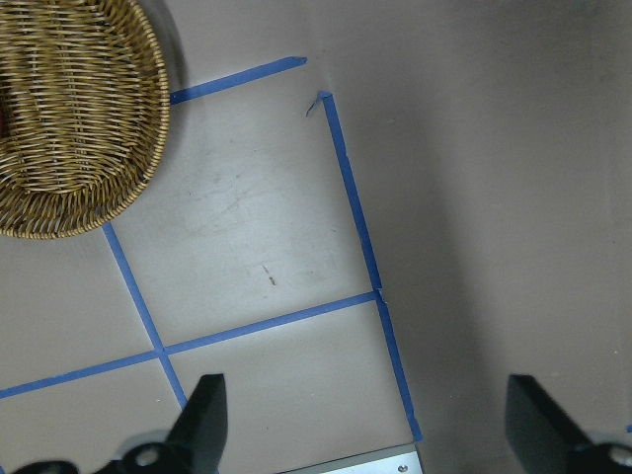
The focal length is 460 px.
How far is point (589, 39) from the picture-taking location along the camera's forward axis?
1.334ft

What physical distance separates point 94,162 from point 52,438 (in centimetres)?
33.7

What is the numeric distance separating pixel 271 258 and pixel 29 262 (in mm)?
242

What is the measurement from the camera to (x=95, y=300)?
476 millimetres

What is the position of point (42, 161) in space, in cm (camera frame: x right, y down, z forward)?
(-25.9, -6.9, 42.3)

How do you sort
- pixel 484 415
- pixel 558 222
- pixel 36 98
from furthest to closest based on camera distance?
pixel 484 415 → pixel 558 222 → pixel 36 98

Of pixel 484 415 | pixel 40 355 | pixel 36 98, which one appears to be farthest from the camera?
pixel 484 415

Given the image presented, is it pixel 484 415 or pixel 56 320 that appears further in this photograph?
pixel 484 415

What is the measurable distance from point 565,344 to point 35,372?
1.906 feet

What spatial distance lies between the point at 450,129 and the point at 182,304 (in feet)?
1.046

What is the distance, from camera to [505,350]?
50.5cm

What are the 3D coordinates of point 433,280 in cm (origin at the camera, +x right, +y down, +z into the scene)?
(11.2, 4.6, 47.7)

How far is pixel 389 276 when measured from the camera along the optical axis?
474 millimetres

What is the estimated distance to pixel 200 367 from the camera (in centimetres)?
50.4

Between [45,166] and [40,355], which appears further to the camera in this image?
[40,355]

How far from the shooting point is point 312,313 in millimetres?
486

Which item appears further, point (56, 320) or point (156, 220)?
point (56, 320)

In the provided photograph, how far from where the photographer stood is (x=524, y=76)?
415 millimetres

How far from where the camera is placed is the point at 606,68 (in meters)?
0.415

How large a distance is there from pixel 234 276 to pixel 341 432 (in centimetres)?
22.6

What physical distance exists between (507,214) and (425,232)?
0.270 feet

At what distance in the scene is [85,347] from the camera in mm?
493

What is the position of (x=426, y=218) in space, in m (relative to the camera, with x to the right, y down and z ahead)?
(0.100, -0.017, 0.455)
